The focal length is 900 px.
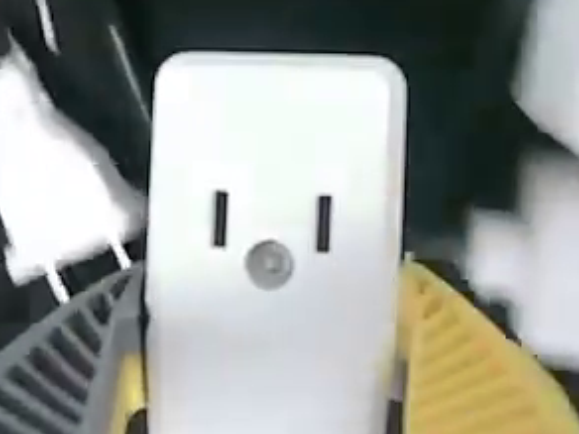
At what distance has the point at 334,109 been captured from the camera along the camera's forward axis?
10.9 cm

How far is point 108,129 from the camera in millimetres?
143

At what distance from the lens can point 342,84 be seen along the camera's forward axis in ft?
0.355

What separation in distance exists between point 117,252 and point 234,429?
0.042 meters

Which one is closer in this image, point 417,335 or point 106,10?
point 417,335

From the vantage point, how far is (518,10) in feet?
0.437

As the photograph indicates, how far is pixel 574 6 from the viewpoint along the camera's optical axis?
0.388 ft

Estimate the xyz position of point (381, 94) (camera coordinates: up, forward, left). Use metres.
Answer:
(0.015, 0.109, -0.011)

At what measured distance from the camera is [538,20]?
0.131 metres

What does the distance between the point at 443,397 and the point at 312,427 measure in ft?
0.068

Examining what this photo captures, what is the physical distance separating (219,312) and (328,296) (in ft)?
0.045

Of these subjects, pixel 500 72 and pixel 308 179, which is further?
pixel 500 72

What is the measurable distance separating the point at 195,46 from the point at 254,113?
0.033m

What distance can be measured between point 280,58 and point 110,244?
5.1 cm

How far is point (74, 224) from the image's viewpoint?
13.8 centimetres

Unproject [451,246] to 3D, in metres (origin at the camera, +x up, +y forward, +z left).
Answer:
(-0.005, 0.148, -0.026)

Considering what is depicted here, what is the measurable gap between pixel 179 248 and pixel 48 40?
0.151 feet

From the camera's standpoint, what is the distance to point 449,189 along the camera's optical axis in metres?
0.144

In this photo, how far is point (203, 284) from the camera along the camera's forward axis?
11.4cm

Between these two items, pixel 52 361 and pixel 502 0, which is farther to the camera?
pixel 502 0

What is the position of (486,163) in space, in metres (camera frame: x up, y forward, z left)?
(0.008, 0.142, -0.031)
